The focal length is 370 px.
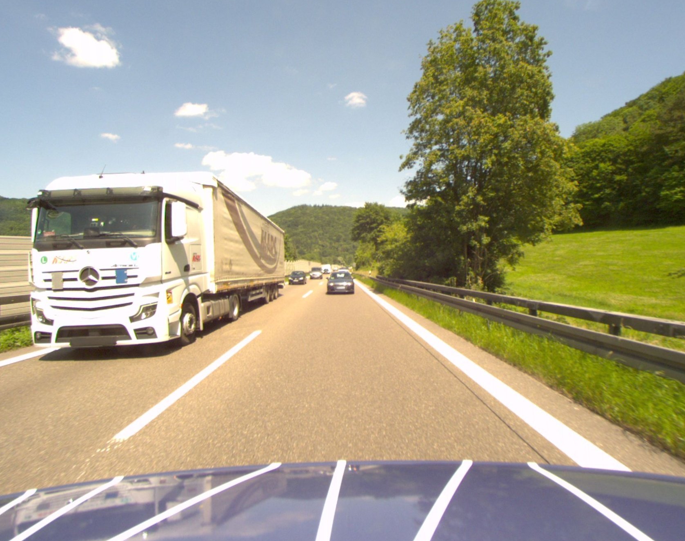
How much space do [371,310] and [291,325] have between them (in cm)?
434

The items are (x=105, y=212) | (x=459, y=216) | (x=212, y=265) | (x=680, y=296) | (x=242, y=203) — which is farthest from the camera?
(x=680, y=296)

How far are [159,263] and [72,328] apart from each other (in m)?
1.85

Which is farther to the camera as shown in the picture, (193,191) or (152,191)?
(193,191)

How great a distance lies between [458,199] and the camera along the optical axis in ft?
61.5

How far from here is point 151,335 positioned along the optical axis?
21.6 ft

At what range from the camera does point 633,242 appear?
5955cm

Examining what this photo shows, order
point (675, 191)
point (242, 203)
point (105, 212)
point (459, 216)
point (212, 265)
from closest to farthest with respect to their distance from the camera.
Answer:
point (105, 212) < point (212, 265) < point (242, 203) < point (459, 216) < point (675, 191)

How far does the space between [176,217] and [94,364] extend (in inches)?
126

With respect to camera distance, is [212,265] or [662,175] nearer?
[212,265]

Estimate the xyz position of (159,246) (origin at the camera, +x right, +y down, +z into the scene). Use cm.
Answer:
(-337, -44, 682)

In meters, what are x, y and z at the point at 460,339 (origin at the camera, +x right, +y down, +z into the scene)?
(2.61, 1.54, 8.22)

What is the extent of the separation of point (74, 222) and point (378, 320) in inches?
325

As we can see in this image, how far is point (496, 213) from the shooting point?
63.9ft

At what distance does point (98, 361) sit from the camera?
727cm

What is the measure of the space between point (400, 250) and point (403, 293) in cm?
697

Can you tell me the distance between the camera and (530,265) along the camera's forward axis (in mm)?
54479

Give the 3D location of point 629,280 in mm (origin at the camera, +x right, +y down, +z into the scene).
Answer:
(29323, 1001, 37973)

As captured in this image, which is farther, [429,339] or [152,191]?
[429,339]

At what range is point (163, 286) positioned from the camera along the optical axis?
6.94m

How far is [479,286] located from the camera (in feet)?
60.6

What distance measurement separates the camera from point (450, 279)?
2058 centimetres

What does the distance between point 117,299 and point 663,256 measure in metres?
59.5
